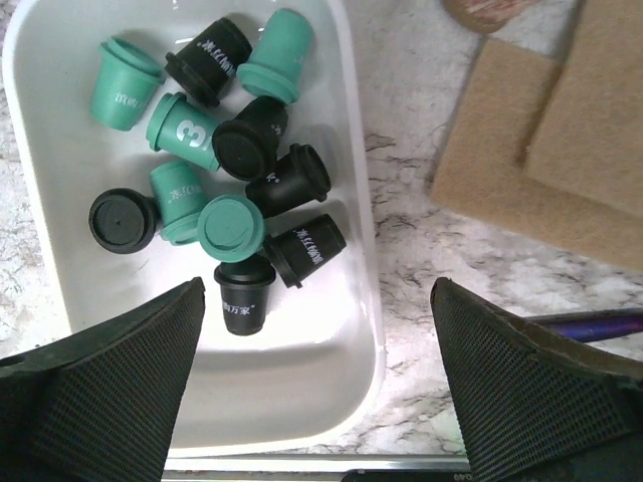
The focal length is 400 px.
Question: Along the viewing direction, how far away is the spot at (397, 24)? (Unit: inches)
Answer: 9.1 inches

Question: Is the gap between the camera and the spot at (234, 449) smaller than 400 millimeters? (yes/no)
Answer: Yes

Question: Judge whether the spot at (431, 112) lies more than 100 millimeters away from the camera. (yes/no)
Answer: Yes

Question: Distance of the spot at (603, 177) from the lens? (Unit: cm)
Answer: 21.8 centimeters

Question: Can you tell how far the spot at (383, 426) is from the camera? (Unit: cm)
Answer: 27.3 centimeters

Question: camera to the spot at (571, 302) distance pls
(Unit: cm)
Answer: 25.4 centimeters

